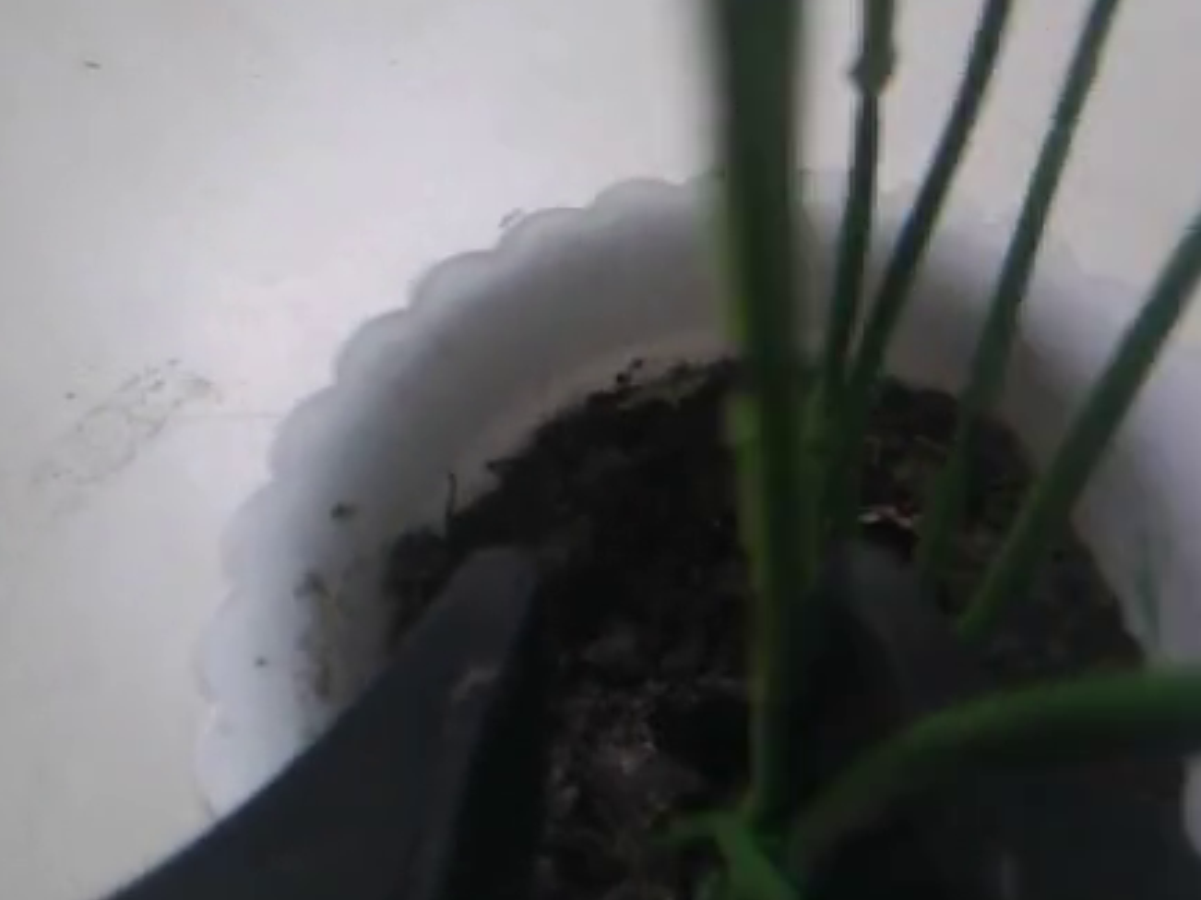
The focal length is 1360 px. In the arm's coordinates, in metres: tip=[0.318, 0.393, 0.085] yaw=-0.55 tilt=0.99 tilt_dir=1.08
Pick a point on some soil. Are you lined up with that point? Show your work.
Soil: at (626, 505)
Going straight down, the gripper lands at: (712, 800)
Gap right in the image ≈ -0.011 m
Gap up in the image ≈ 0.038 m
Image right, in the arm's axes = (cos(yaw), sin(yaw)) = (cos(-0.55), sin(-0.55)) = (0.853, -0.523)
Image up, in the arm's axes = (-sin(yaw), cos(yaw)) = (0.523, 0.853)
Move = gap right · image right + gap up · image up = -0.011 · (0.853, -0.523) + 0.038 · (0.523, 0.853) = (0.010, 0.038) m
Goal = tip + move = (0.318, 0.393) + (0.010, 0.038) = (0.328, 0.431) m
Length of the move = √(0.010² + 0.038²) = 0.039 m
Lined up (within 0.02 m)? 0.039 ≥ 0.02, so no
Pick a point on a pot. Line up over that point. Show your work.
Pot: at (402, 400)
Going straight down, the gripper lands at: (712, 800)
Gap right in the image ≈ -0.039 m
Gap up in the image ≈ 0.044 m
Image right, in the arm's axes = (cos(yaw), sin(yaw)) = (cos(-0.55), sin(-0.55)) = (0.853, -0.523)
Image up, in the arm's axes = (-sin(yaw), cos(yaw)) = (0.523, 0.853)
Move = gap right · image right + gap up · image up = -0.039 · (0.853, -0.523) + 0.044 · (0.523, 0.853) = (-0.010, 0.058) m
Goal = tip + move = (0.318, 0.393) + (-0.010, 0.058) = (0.308, 0.451) m
Length of the move = √((-0.010)² + 0.058²) = 0.059 m
Lined up to begin with (within 0.02 m)? 0.059 ≥ 0.02, so no
